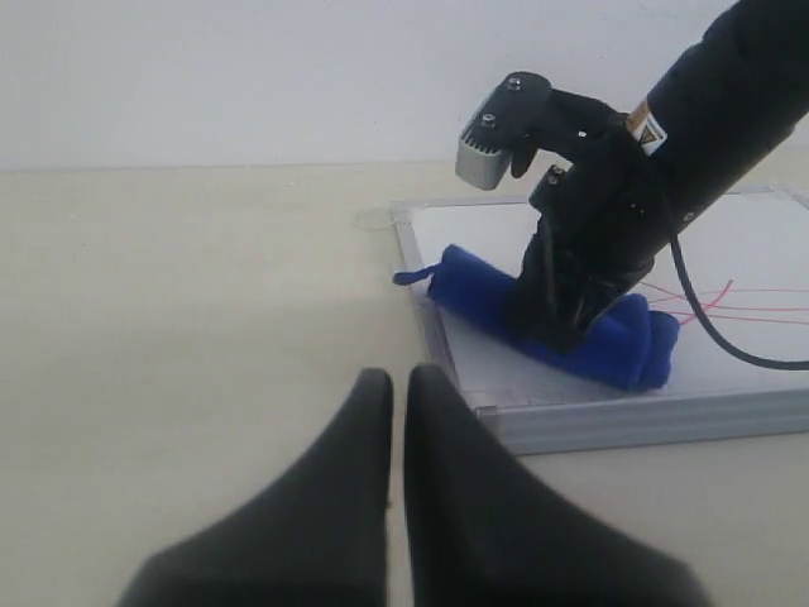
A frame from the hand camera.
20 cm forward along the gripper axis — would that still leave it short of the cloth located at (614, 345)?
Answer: yes
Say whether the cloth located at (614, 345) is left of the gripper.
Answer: no
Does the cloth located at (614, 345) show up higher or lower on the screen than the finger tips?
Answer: higher
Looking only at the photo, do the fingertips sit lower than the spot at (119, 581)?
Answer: no
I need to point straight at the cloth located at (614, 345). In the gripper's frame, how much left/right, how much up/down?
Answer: right 12.7 cm / down 10.1 cm
